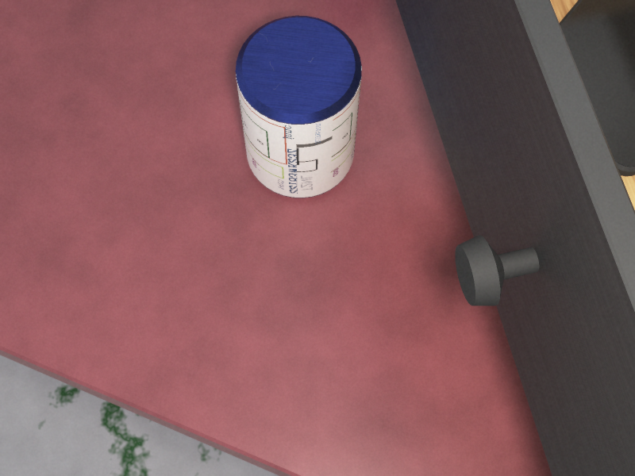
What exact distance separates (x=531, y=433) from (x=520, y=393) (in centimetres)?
2.6

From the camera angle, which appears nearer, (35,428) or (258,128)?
(258,128)

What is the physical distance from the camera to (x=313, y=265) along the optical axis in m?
0.61

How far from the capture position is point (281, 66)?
542 mm

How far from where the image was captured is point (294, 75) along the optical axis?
54.0cm

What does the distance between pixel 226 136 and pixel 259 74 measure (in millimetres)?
115

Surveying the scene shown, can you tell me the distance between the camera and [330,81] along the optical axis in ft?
1.77

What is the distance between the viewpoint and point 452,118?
43.4cm

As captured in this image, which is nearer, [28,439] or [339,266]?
[339,266]

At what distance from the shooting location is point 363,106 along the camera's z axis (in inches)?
25.93

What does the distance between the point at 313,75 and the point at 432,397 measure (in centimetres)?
21.1

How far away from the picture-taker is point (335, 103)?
1.751ft

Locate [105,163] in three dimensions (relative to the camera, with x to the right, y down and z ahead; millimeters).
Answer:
(-146, -51, 641)

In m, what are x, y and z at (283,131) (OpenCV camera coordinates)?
(-0.020, -0.062, 0.543)

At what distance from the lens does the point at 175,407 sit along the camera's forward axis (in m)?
0.58

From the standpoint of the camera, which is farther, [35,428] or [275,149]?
[35,428]

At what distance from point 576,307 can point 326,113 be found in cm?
24.3

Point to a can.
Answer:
(299, 104)
